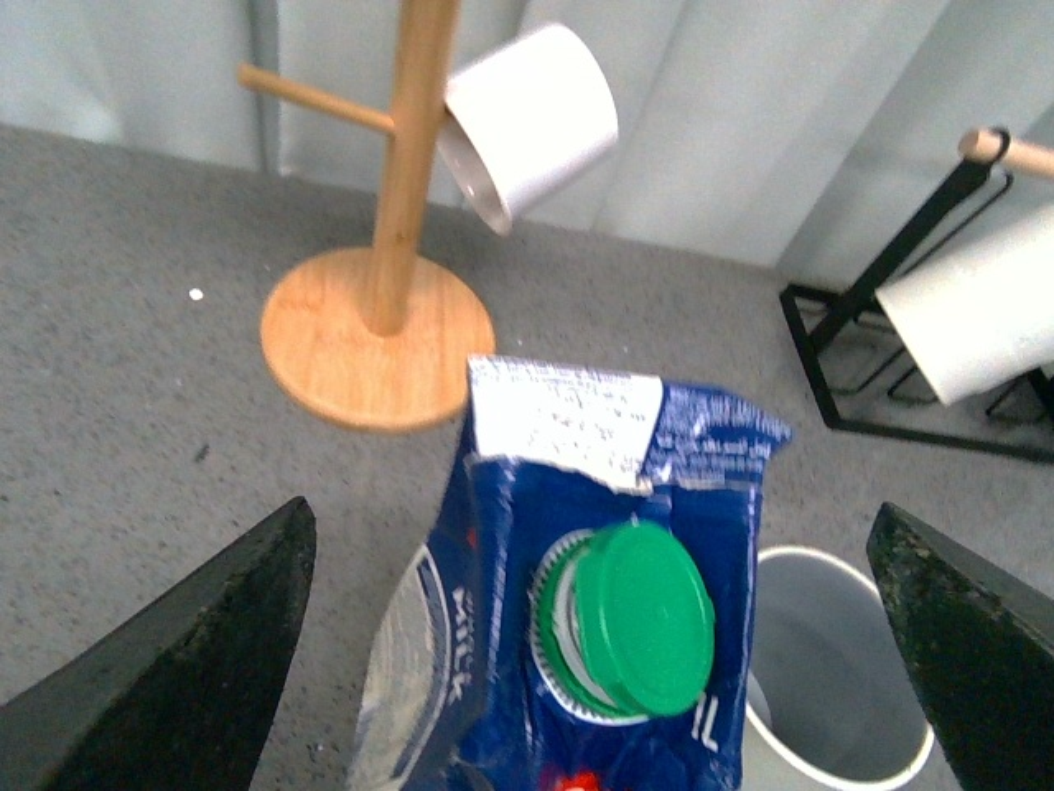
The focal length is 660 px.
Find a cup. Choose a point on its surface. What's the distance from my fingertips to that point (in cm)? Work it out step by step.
Where the fingertips would meet: pixel (584, 544), depth ≈ 10.2 cm
Cup: pixel (532, 119), depth ≈ 27.5 cm
Ahead = object depth - fingertip depth = 27.5 - 10.2 = 17.3 cm
Right of the fingertips ≈ -0.6 cm
Down from the fingertips ≈ -14.2 cm
Straight-line distance = sqrt(ahead^2 + right^2 + down^2) = sqrt(17.3^2 + (-0.6)^2 + (-14.2)^2) = 22.4 cm
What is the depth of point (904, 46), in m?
0.402
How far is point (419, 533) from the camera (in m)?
0.316
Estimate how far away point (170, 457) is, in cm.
30.3
